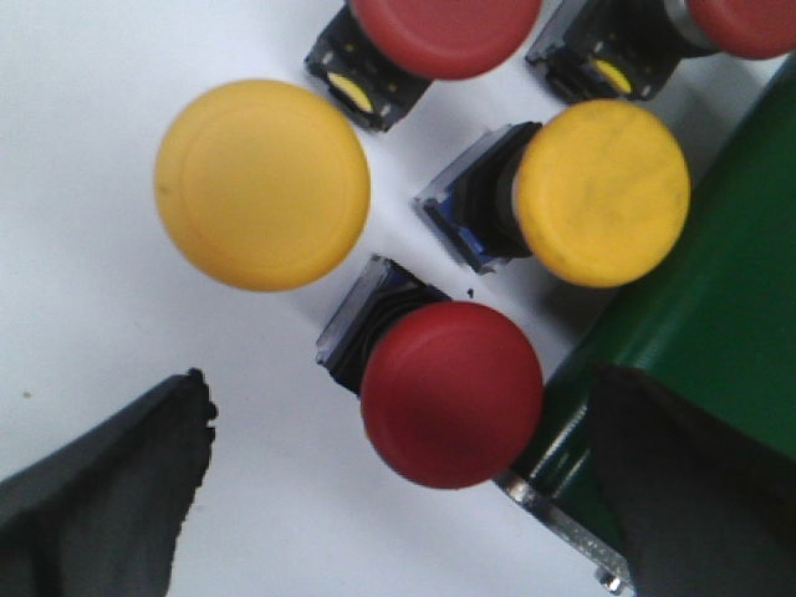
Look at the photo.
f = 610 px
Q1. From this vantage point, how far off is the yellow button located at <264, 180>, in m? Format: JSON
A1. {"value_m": 0.109}

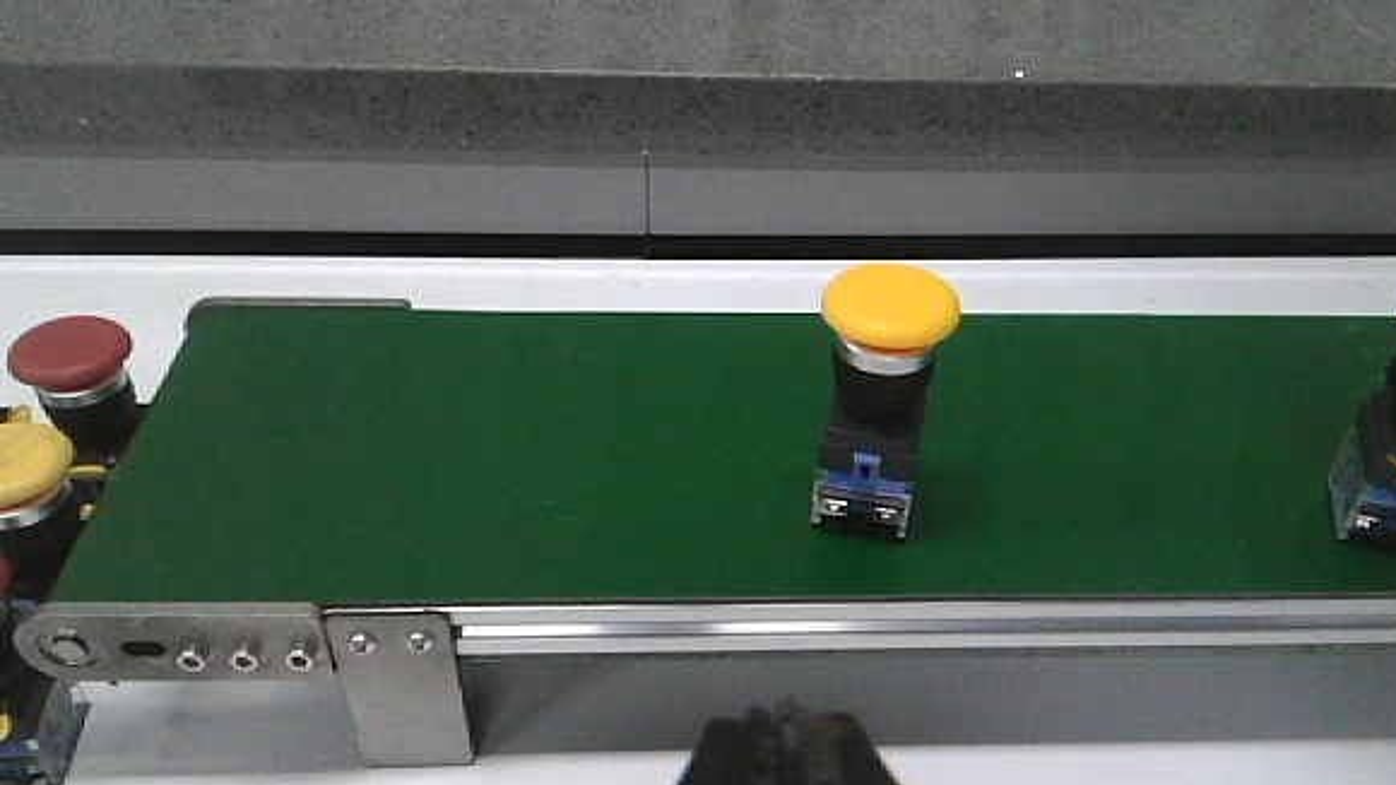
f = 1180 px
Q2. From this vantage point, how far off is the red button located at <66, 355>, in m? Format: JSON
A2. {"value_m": 0.399}

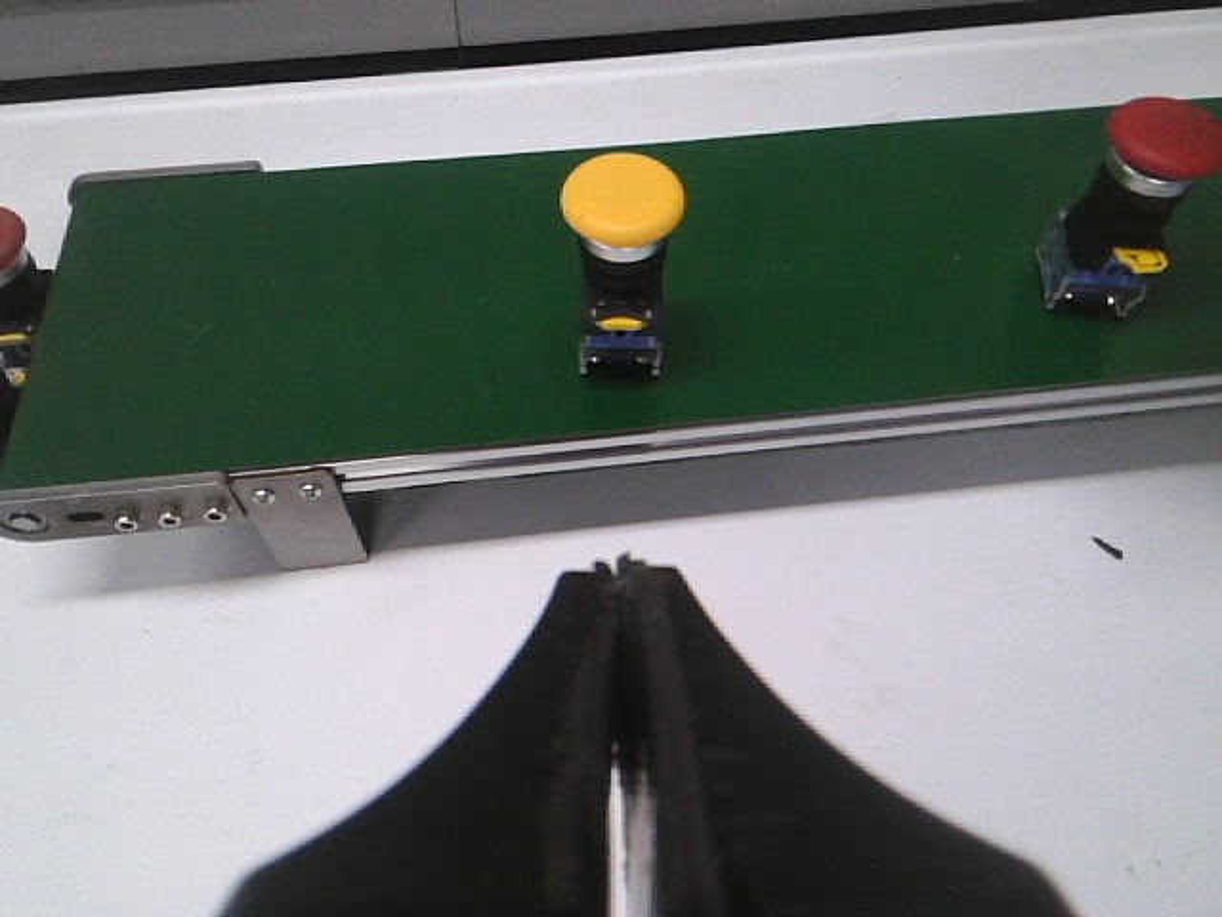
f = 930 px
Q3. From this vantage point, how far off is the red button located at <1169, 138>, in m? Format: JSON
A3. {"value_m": 0.316}

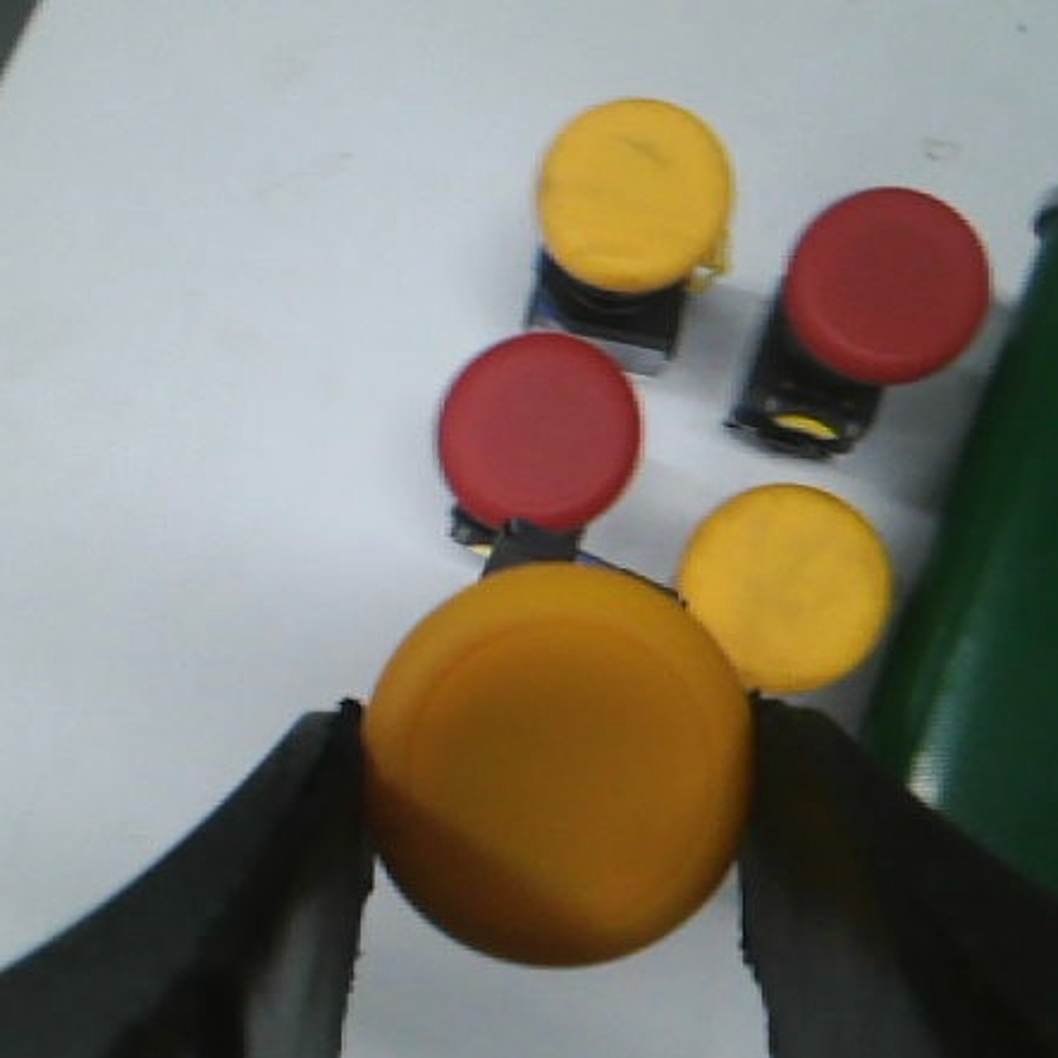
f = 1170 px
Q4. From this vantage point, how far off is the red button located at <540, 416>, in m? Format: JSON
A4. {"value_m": 0.214}

